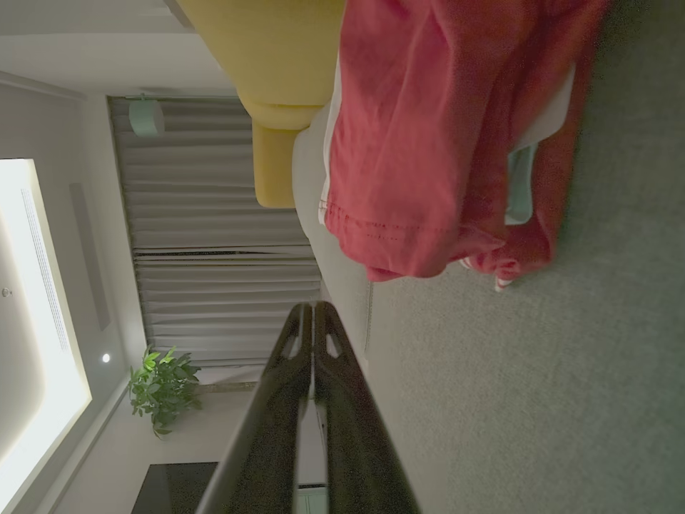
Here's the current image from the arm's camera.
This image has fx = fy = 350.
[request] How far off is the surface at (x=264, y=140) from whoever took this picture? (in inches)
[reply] About 104.4 in.
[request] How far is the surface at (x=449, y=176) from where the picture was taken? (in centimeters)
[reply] The camera is 12.5 cm from the surface at (x=449, y=176).
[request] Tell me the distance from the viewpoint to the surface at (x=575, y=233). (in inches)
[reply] 5.6 in, roughly.
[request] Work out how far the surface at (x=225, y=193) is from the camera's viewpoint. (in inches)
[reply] Around 139.9 in.
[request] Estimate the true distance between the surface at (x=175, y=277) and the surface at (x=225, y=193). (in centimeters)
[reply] approx 107.6 cm
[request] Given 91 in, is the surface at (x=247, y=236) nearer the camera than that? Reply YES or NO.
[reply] NO.
